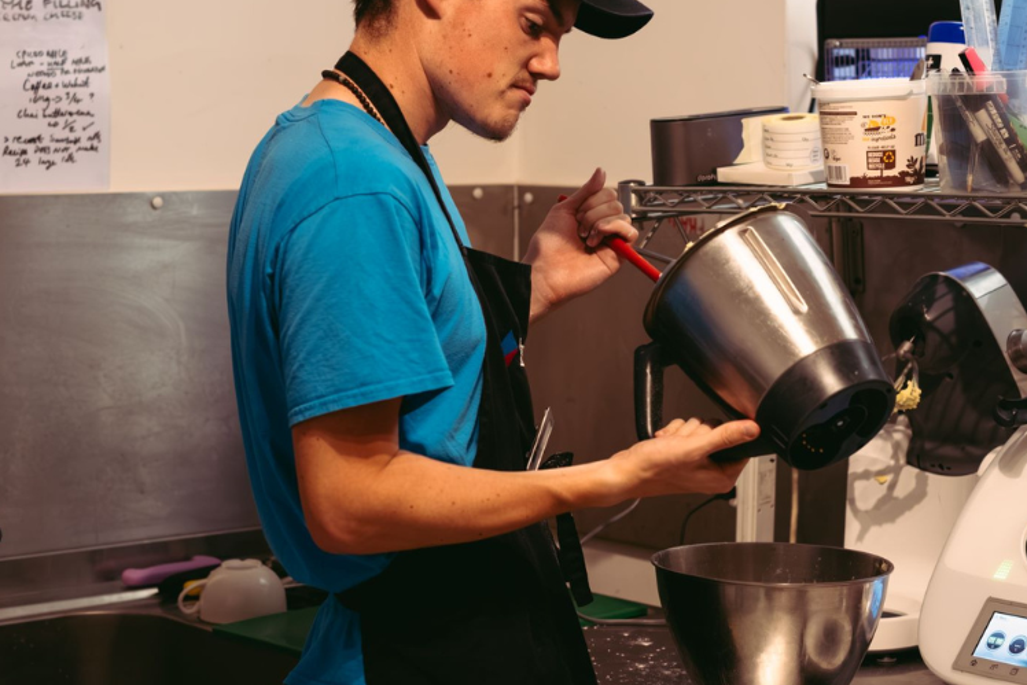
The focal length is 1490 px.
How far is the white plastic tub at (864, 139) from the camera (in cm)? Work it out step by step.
Endpoints: (820, 133), (926, 133)
Actual span: about 12.5 cm
Apparent span = 926 - 820 = 106 px
Depth = focal length * actual span / apparent span = 1490 * 12.5 / 106 = 175.7 cm
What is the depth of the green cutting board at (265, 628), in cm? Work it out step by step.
Endpoints: (212, 629), (317, 611)
Actual span: about 15.5 cm
Apparent span = sqrt((317 - 212)^2 + (629 - 611)^2) = 107 px
Depth = focal length * actual span / apparent span = 1490 * 15.5 / 107 = 215.8 cm
